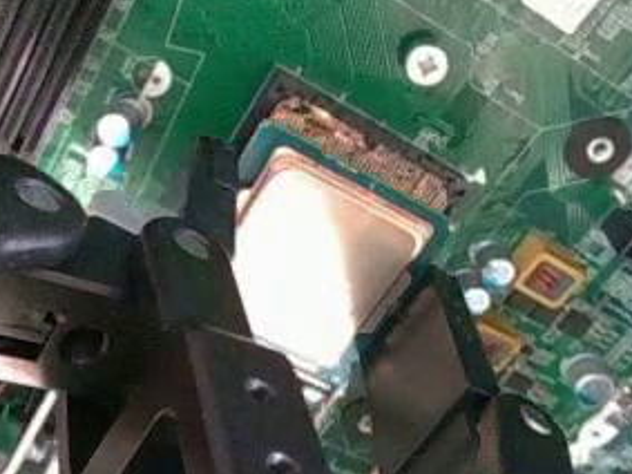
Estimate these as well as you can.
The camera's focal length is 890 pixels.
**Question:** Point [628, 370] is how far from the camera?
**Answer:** 7.6 inches

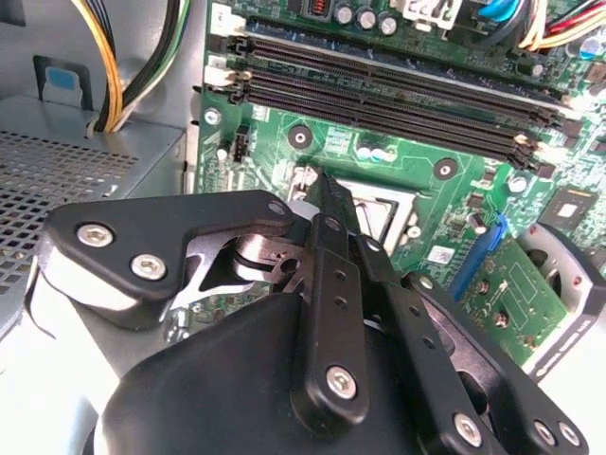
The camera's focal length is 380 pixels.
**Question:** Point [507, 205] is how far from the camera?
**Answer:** 7.9 inches

